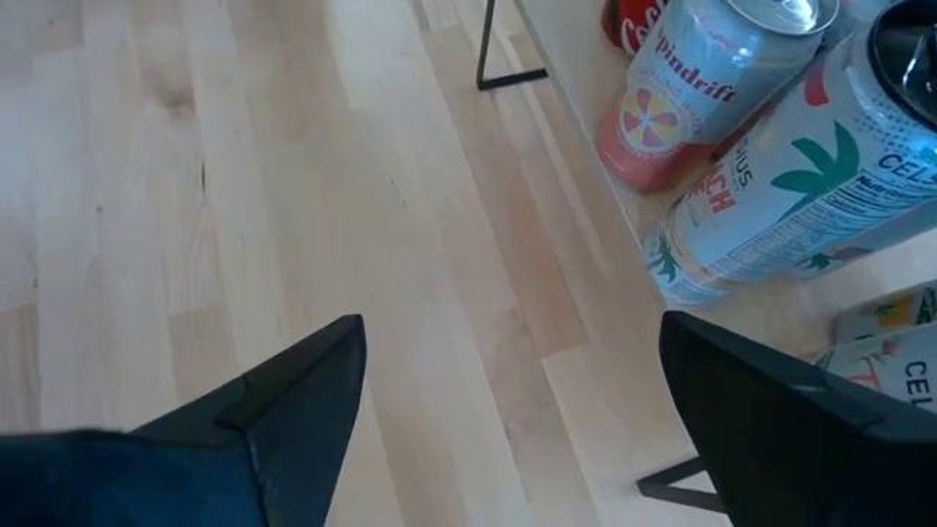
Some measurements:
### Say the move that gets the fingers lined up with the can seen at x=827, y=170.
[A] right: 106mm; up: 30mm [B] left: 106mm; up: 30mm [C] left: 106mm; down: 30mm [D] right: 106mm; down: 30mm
A

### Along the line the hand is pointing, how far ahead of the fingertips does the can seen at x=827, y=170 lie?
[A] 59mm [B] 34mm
A

